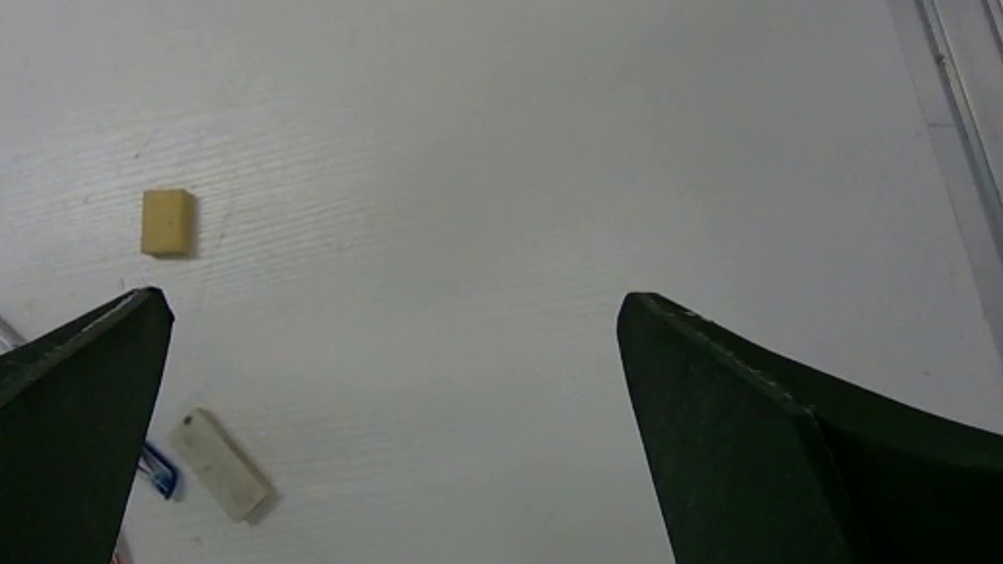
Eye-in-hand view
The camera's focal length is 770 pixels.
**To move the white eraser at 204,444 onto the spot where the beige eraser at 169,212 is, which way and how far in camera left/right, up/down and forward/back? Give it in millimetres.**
24 to the left / 108 up / 27 forward

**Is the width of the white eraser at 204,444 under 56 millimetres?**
Yes.

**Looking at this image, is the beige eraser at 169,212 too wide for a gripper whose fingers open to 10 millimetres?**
Yes.

